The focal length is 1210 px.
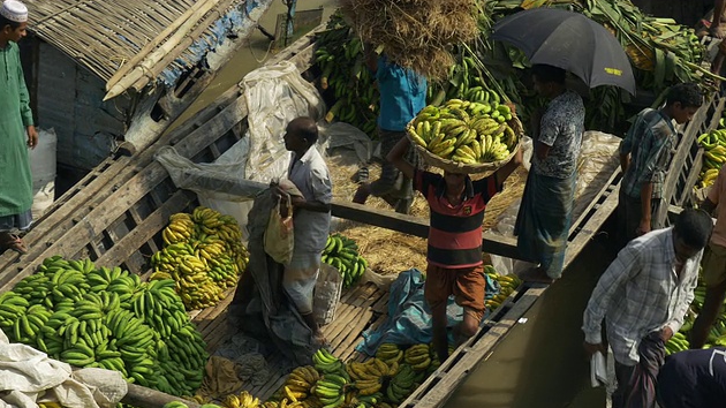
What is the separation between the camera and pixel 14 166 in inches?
283

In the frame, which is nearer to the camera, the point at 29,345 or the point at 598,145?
the point at 29,345

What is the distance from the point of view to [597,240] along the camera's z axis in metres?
8.63

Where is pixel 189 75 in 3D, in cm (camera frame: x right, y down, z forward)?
(-127, -94, 888)

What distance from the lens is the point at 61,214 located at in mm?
7522

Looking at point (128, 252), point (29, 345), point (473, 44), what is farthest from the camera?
point (473, 44)

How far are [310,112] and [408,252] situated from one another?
168cm

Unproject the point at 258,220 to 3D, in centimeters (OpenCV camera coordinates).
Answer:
(-60, 10, 690)

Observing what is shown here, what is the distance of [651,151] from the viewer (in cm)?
729

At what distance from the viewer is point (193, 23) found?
8.61 meters

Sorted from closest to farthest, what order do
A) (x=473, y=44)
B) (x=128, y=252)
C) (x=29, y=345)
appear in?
(x=29, y=345) < (x=128, y=252) < (x=473, y=44)

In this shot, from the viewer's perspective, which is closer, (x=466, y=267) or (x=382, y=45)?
(x=466, y=267)

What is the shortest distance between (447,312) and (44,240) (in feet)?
8.11

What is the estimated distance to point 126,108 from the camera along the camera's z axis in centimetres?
815

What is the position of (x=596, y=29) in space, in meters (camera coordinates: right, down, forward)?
(1.35, -1.01, 6.99)

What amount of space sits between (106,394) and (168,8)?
12.2 feet

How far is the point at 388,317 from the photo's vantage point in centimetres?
752

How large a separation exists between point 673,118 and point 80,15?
4019mm

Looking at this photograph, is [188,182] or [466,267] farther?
[188,182]

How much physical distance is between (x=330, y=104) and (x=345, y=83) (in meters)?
0.24

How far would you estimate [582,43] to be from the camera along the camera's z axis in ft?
22.4

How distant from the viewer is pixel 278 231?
6695mm

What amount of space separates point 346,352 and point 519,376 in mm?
1197
